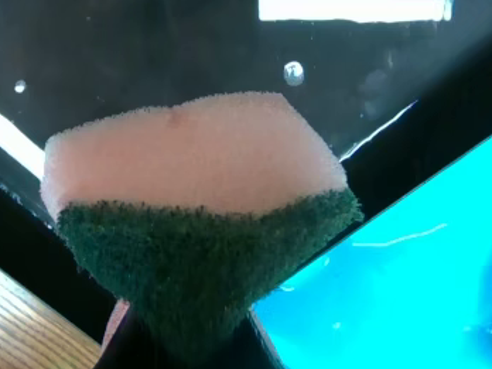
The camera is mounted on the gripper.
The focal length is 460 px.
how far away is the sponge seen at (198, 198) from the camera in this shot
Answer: approximately 2.7 inches
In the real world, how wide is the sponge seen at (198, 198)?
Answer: approximately 1.8 inches
